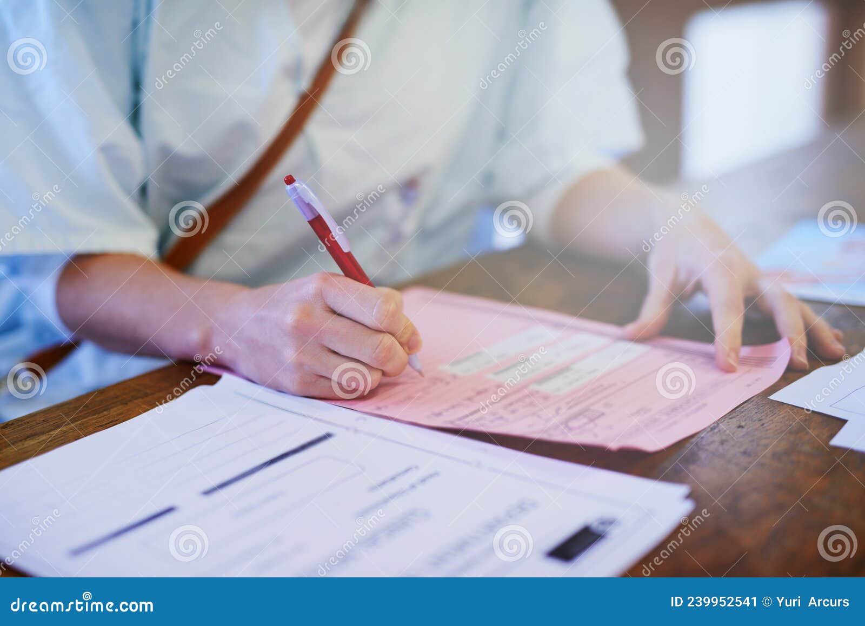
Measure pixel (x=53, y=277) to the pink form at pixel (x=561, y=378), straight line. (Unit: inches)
13.4
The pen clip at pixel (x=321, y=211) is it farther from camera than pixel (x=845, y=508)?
yes
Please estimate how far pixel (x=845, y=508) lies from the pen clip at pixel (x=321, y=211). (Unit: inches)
11.7
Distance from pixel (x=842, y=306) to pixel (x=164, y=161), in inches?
18.1
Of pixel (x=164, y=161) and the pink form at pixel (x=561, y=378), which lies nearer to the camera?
pink form at pixel (x=561, y=378)
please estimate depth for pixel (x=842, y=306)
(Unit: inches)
24.7
